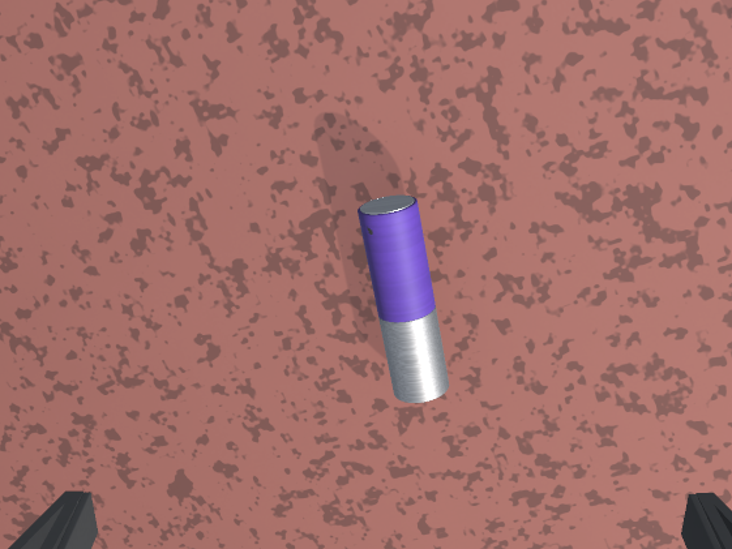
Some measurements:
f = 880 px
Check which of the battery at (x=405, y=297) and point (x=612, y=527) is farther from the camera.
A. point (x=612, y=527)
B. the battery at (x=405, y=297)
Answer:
A
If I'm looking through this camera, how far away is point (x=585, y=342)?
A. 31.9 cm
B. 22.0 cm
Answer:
B
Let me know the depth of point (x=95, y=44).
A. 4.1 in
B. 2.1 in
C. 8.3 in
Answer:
C
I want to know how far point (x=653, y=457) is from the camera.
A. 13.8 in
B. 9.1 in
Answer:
B
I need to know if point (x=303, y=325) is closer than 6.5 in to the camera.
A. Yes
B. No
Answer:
B
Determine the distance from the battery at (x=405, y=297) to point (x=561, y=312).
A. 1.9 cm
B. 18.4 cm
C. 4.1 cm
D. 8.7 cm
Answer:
C
